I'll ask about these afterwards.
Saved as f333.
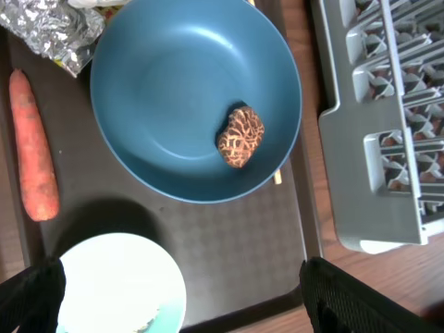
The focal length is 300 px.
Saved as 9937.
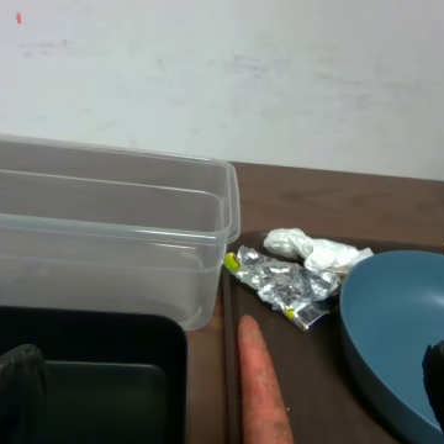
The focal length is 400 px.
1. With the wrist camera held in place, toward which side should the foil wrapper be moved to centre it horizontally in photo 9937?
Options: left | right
left
